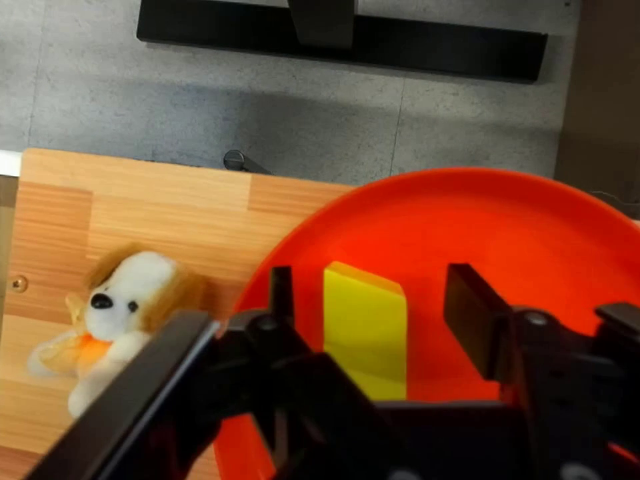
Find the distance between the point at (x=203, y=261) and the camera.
21.0 cm
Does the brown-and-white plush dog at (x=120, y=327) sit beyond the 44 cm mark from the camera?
No
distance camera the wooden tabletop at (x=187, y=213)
21.0 cm
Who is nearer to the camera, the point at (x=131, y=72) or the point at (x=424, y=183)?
The point at (x=424, y=183)
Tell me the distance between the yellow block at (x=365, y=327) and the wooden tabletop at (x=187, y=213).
9.2 cm
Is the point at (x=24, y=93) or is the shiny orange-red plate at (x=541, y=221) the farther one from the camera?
The point at (x=24, y=93)
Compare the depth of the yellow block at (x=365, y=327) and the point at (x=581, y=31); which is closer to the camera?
The yellow block at (x=365, y=327)
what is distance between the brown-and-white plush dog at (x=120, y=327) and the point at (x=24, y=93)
79.8 cm
